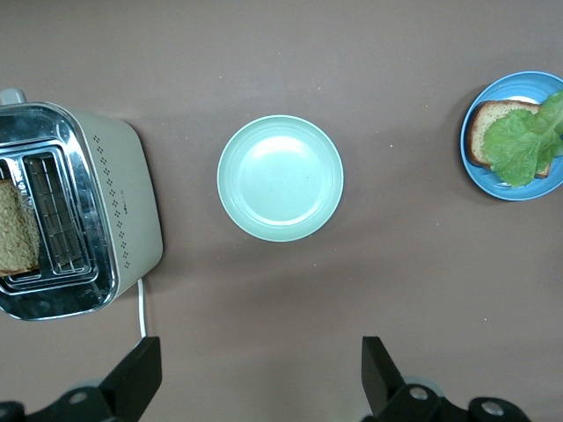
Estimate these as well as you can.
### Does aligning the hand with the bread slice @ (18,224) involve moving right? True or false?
False

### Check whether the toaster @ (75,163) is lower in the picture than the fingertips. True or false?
False.

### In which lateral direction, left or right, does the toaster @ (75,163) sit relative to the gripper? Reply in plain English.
Aligning the TCP with the toaster @ (75,163) requires a shift to the left.

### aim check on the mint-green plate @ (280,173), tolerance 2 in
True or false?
False

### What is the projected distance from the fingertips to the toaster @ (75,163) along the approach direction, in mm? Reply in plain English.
The gripper's remaining advance to be level with the toaster @ (75,163) is 221 mm.

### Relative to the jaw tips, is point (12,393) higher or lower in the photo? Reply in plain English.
In the photo, point (12,393) appears lower than the jaw tips.

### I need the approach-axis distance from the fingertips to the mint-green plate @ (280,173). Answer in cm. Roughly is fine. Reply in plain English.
The forward offset of the mint-green plate @ (280,173) from the gripper's fingertips along the approach axis is 40 cm.

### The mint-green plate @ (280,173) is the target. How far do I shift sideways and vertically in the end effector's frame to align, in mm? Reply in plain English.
The in-plane displacement from the gripper axis to the mint-green plate @ (280,173) amounts to 3 mm to the right and 94 mm up.

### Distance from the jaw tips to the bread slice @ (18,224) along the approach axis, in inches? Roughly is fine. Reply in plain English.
To be level with the bread slice @ (18,224), the gripper must still advance 9 in.

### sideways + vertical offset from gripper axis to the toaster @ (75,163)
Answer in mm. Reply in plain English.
The alignment correction needed for the toaster @ (75,163) in the gripper frame is 222 mm to the left and 101 mm up.

